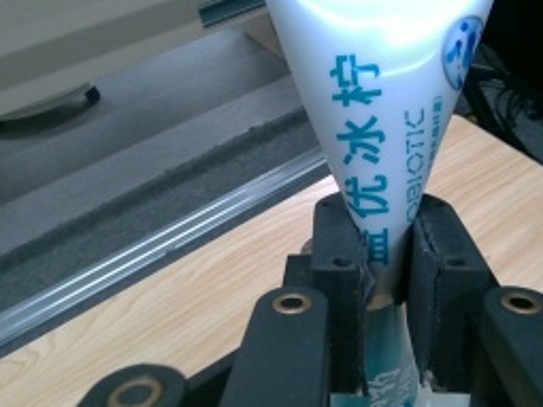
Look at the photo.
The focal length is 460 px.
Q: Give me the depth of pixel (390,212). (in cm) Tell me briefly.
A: Seen from the camera, pixel (390,212) lies at a depth of 9cm.
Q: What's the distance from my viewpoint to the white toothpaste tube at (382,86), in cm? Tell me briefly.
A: Seen from the camera, the white toothpaste tube at (382,86) lies at a depth of 7cm.
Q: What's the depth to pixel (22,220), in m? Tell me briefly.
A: Pixel (22,220) is at a depth of 1.45m.
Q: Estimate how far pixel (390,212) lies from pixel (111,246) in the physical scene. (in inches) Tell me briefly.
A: The vector from pixel (111,246) to pixel (390,212) has a length of 53in.
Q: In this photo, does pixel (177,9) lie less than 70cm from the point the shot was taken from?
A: No
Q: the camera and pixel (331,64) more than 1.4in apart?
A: Yes
